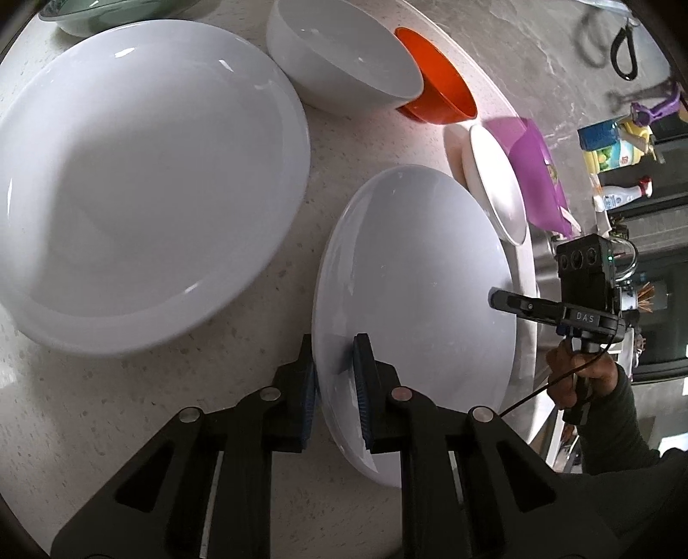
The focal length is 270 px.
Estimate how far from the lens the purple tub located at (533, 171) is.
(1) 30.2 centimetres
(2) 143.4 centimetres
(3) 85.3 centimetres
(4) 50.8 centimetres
1
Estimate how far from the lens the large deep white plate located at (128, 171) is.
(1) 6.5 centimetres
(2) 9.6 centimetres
2
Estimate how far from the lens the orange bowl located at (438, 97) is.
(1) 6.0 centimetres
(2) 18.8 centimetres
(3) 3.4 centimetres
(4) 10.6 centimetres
2
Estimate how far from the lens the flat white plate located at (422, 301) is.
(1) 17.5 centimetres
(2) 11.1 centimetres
1
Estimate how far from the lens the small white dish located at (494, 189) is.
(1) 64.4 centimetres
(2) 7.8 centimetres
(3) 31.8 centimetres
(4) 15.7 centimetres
3
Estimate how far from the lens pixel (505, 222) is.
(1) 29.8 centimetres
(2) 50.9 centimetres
1
